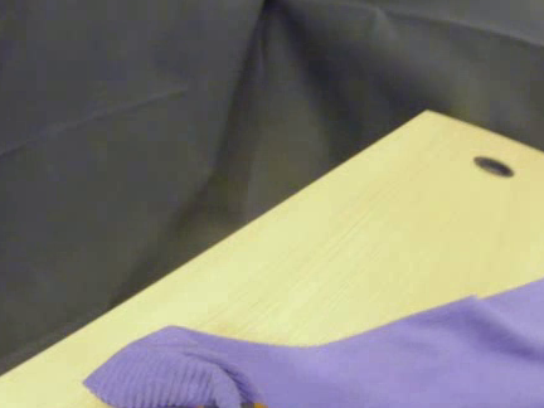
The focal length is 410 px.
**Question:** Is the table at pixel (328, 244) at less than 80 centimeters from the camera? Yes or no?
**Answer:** Yes

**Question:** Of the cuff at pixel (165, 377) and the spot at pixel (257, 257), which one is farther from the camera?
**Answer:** spot at pixel (257, 257)

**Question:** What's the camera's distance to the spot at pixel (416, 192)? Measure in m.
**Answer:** 0.416

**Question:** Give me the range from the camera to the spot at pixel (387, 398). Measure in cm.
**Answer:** 18.0

